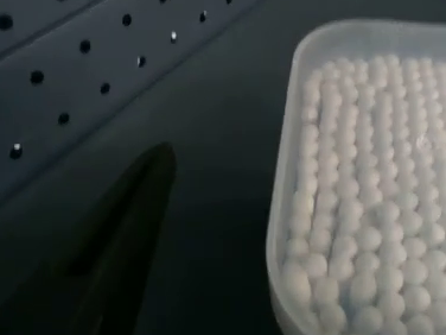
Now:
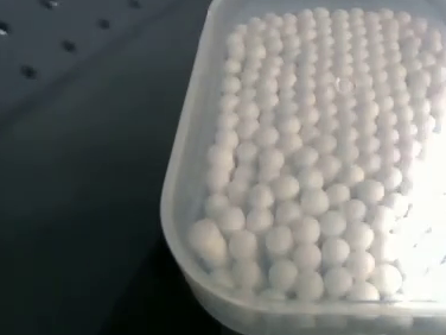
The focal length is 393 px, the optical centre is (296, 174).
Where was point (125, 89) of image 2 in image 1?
[192, 104]
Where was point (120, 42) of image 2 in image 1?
[186, 55]
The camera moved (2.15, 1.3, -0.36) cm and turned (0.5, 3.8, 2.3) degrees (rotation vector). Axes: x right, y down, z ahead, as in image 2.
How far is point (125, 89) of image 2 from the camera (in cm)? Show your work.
Same point in image 1: (192, 104)
Lens distortion: small
With the camera's turn undone = (192, 104) rotated by (-0.5, -3.8, -2.3) degrees = (161, 111)
Parallax in x = 161 − 125 = 36 px
Pixels from centre = 161 − 296 = -135 px
Depth = (focal length × move right − pixels from centre × move ahead) ÷ parallax = (393 × 2.15 − (-135) × (-0.36)) ÷ 36 = (844.95 − 48.6) ÷ 36 = 796.35 ÷ 36 = 22.1 cm
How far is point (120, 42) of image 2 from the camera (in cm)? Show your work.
Same point in image 1: (186, 55)
Lens distortion: small
With the camera's turn undone = (186, 55) rotated by (-0.5, -3.8, -2.3) degrees = (153, 61)
Parallax in x = 153 − 120 = 33 px
Pixels from centre = 153 − 296 = -143 px
Depth = (focal length × move right − pixels from centre × move ahead) ÷ parallax = (393 × 2.15 − (-143) × (-0.36)) ÷ 33 = (844.95 − 51.48) ÷ 33 = 793.47 ÷ 33 = 24.0 cm
